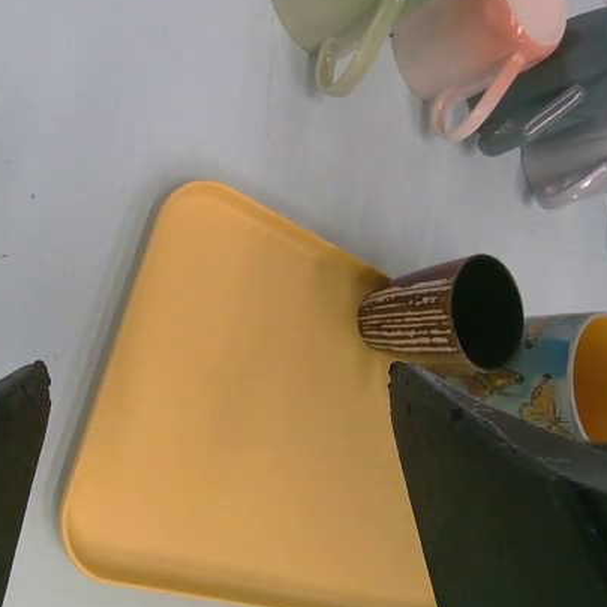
In the camera image, the brown striped mug at (447, 316) is present on which side of the butterfly-patterned mug at (589, 349): left or right?
Left.
Dragging the mouse pointer from the butterfly-patterned mug at (589, 349) to the brown striped mug at (447, 316) in this image, which way would it move, right or left?
Left.
